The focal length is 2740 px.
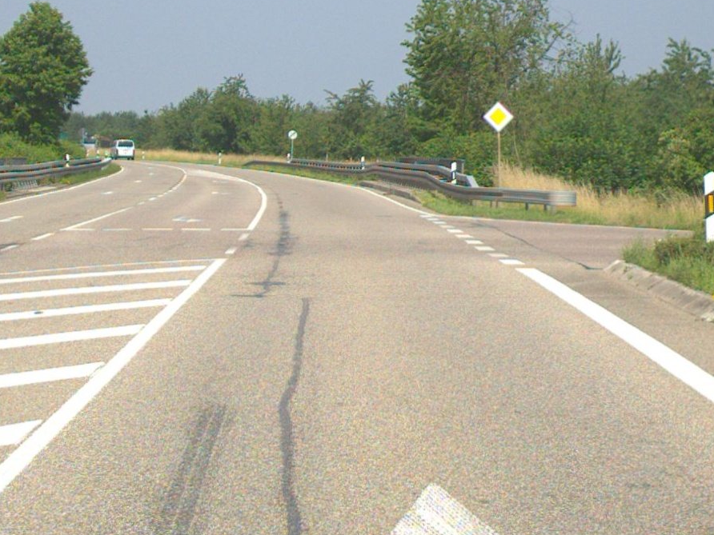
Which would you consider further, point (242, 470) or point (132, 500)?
point (242, 470)

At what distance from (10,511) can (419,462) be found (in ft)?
9.00

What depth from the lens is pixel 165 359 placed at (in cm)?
1984

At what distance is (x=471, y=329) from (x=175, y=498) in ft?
38.5

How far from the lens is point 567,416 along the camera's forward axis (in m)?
16.2

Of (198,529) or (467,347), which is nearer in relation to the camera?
(198,529)

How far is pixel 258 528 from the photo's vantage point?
1127 centimetres

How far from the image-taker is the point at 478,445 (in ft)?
47.6

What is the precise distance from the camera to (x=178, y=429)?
14.9m

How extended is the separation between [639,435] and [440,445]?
52.2 inches

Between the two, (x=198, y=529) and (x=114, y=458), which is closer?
(x=198, y=529)

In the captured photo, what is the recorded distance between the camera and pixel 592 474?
43.9 ft

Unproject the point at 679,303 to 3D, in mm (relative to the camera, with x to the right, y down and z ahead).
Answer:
(3233, 360, 27549)

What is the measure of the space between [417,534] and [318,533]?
40 centimetres

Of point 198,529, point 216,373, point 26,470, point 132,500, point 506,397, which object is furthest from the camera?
point 216,373

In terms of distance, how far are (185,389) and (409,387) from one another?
1.48 metres

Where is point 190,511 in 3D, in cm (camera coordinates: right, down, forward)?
(-72, 105, 1194)

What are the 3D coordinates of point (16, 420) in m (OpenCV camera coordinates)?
(-1.92, 0.85, 15.45)

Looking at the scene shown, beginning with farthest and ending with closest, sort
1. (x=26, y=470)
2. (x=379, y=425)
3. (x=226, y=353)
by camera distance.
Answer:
(x=226, y=353)
(x=379, y=425)
(x=26, y=470)

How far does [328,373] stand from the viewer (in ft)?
62.1

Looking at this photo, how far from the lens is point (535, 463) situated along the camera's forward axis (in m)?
13.8

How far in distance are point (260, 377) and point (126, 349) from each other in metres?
2.52

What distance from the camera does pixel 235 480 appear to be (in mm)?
12913
